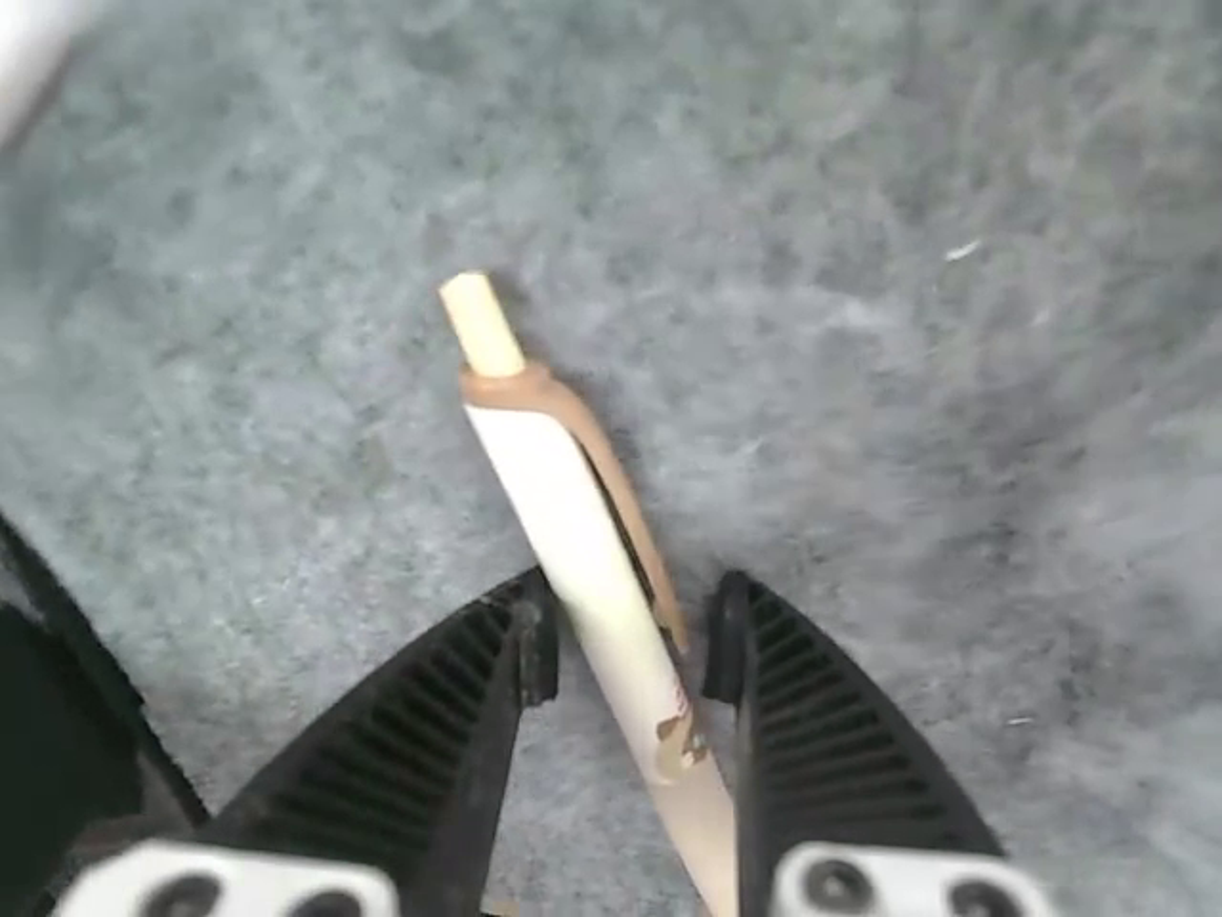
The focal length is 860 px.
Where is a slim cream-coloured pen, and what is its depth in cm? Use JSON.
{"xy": [545, 444], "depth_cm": 10.8}
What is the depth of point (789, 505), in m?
0.117
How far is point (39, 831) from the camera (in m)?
0.126
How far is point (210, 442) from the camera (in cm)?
11.3
